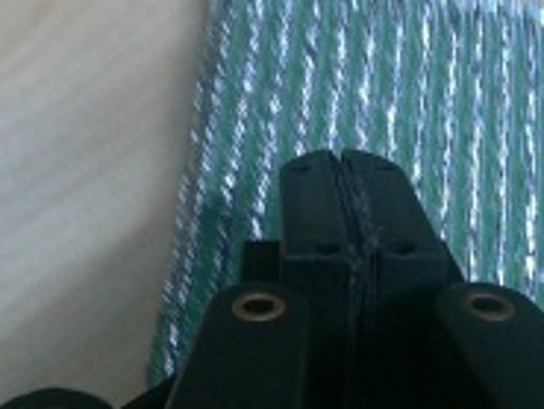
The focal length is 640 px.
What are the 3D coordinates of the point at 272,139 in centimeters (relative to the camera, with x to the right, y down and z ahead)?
(0.0, -1.5, 14.3)

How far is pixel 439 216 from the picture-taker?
0.466ft

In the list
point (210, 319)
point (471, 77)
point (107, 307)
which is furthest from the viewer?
point (471, 77)

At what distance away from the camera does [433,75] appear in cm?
15.2

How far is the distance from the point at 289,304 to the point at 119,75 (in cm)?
8.9

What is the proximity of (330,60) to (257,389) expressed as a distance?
4.07 inches

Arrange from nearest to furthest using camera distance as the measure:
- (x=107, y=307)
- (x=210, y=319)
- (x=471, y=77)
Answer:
(x=210, y=319), (x=107, y=307), (x=471, y=77)

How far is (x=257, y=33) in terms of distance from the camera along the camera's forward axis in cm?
14.9

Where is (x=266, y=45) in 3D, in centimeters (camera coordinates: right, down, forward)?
(-0.1, -3.7, 14.9)

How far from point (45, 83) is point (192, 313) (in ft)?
0.200

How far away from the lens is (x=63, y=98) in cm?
14.2

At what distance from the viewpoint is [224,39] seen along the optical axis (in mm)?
149

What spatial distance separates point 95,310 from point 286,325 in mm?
70

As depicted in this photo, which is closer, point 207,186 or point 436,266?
point 436,266

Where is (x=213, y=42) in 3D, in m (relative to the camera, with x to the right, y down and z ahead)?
(-0.014, -0.038, 0.149)

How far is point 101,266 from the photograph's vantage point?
133 mm

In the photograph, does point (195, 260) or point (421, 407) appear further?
point (195, 260)

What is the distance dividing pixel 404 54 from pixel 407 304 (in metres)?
0.088

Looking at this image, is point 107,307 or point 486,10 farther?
point 486,10

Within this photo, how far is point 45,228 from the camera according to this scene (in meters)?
0.134

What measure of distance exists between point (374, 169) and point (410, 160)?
42mm

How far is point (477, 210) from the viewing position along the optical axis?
0.478 ft

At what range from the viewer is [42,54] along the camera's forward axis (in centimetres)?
14.4
